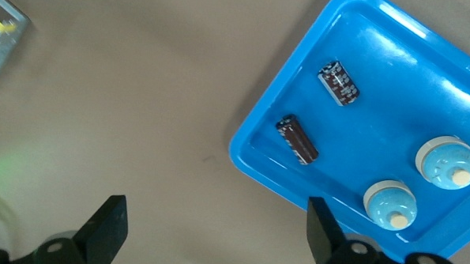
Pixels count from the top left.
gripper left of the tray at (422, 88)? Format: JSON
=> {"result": true}
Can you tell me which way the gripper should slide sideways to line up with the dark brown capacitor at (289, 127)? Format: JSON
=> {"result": "right"}
